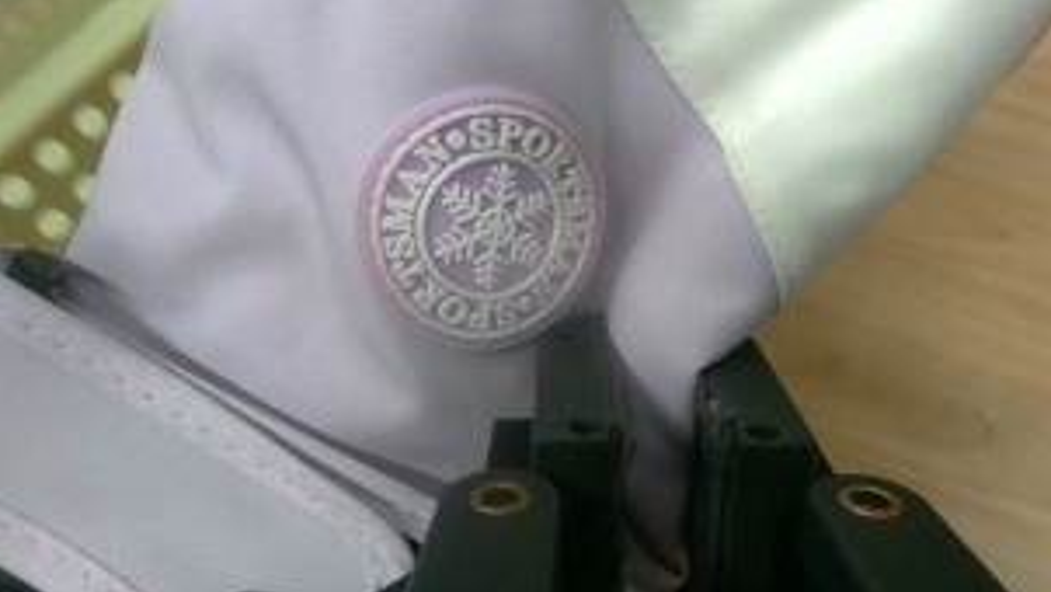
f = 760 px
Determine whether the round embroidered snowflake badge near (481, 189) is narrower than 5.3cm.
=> yes
